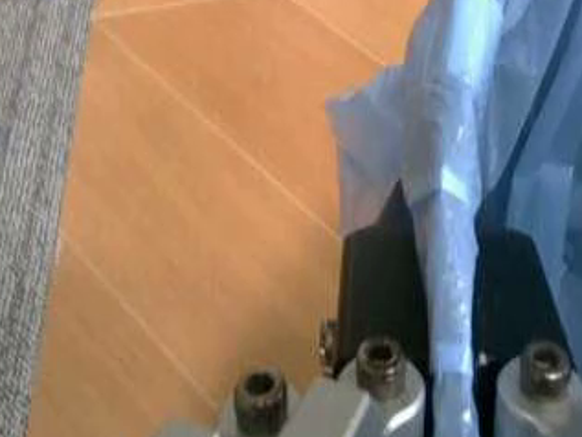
Comparing how far pixel (283, 254) and pixel (447, 195) are from the camera, the farther is pixel (283, 254).
Comparing how far pixel (160, 30) and pixel (223, 212) are from the camera, the farther is pixel (160, 30).
Comparing how far pixel (261, 118) and pixel (408, 392) are from the camera, the farther is pixel (261, 118).
Relative to the camera, pixel (118, 219) sits at a depth of twenty-one inches.
The straight-line distance between pixel (160, 30) and pixel (408, 392) is twenty-three inches.
